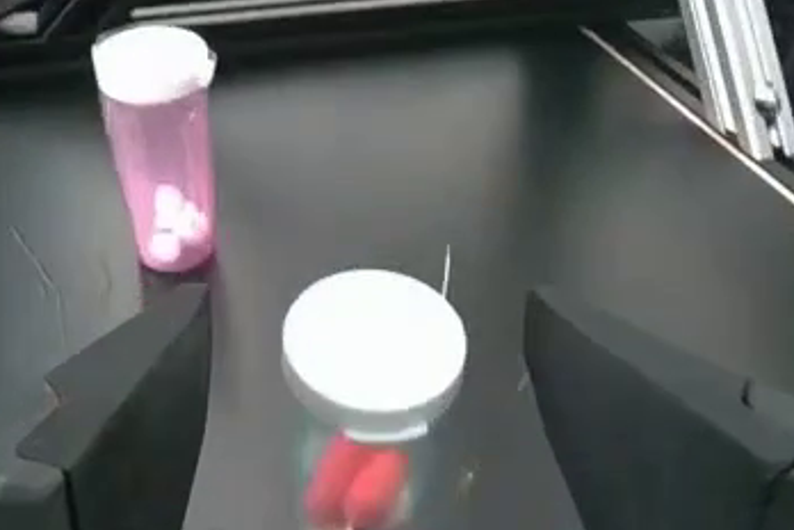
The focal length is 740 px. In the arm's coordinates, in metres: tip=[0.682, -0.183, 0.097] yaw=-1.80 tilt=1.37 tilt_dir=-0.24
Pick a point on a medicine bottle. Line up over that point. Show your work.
Medicine bottle: pixel (373, 325)
Spot straight below the gripper: (373, 316)
Gap right in the picture ≈ 0.000 m
Gap up in the picture ≈ -0.003 m
Picture right, in the arm's axes = (cos(yaw), sin(yaw)) = (cos(-1.80), sin(-1.80)) = (-0.227, -0.974)
Picture up, in the arm's axes = (-sin(yaw), cos(yaw)) = (0.974, -0.227)
Move = gap right × picture right + gap up × picture up = 0.000 × (-0.227, -0.974) + (-0.003) × (0.974, -0.227) = (-0.003, 0.001) m
New position = tip + move = (0.682, -0.183) + (-0.003, 0.001) = (0.679, -0.182) m
Length of the move = √((-0.003)² + 0.001²) = 0.003 m
Lined up before the move (within 0.02 m)? 0.003 < 0.02, so yes
